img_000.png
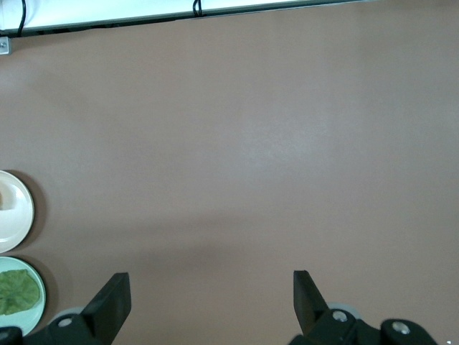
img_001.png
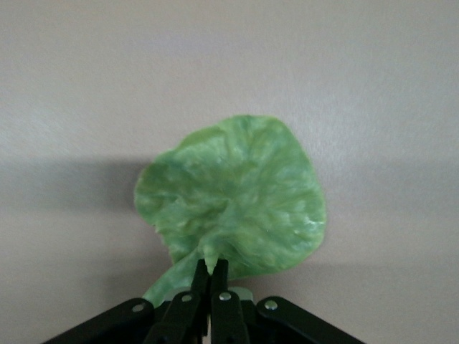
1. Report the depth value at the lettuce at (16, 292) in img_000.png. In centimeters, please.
About 65.2cm from the camera.
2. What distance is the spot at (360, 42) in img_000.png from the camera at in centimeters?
About 63.8cm from the camera.
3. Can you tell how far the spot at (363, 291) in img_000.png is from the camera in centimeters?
I'd estimate 63.4cm.
